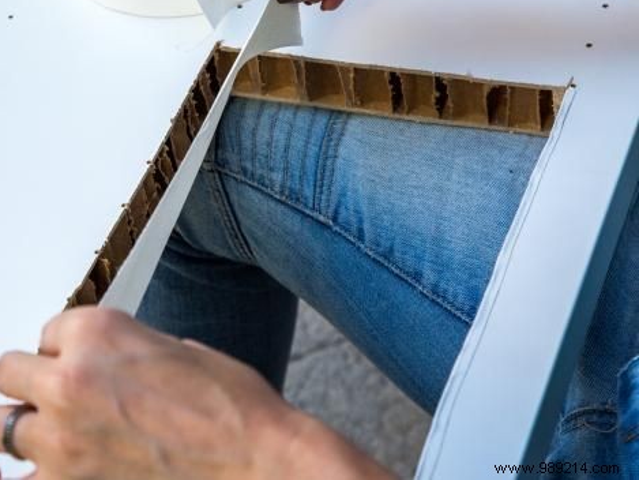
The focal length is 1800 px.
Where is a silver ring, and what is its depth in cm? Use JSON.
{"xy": [11, 428], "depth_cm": 81.3}
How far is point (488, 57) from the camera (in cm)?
98.3
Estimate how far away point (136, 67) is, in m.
1.01
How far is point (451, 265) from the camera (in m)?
0.94
